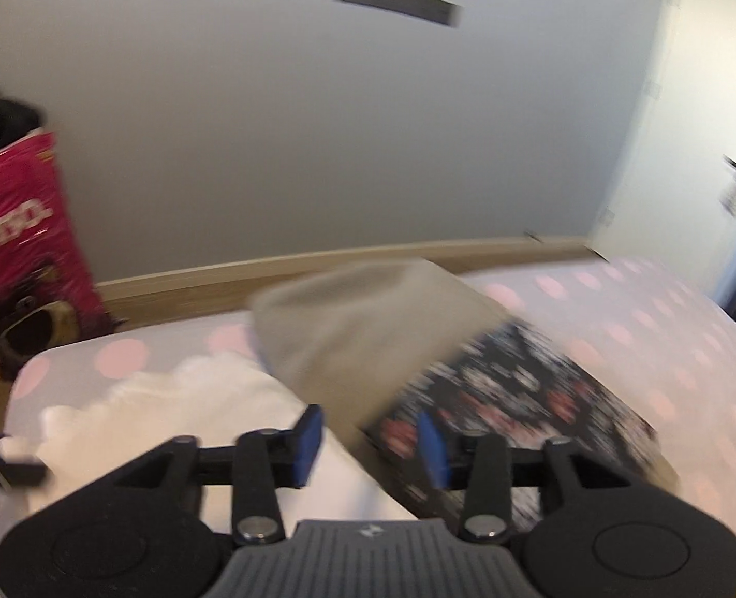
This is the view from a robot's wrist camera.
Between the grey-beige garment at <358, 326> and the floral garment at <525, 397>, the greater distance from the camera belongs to the grey-beige garment.
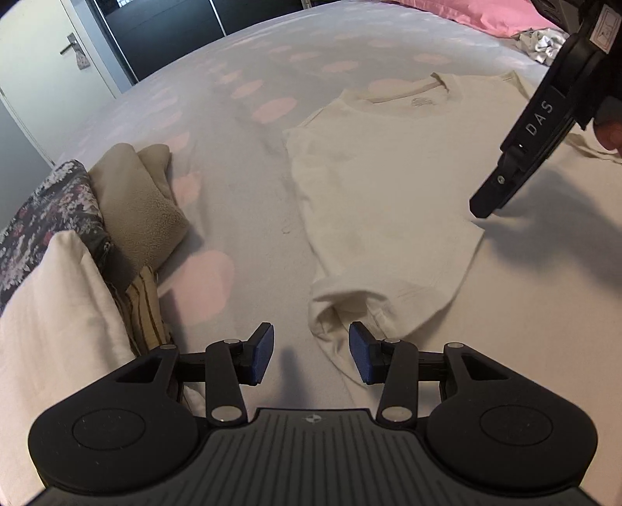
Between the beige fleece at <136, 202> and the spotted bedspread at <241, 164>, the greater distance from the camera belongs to the spotted bedspread.
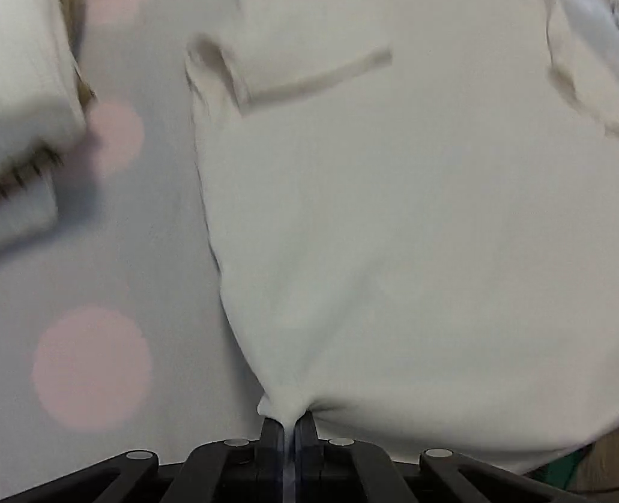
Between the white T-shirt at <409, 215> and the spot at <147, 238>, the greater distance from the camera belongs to the white T-shirt at <409, 215>.
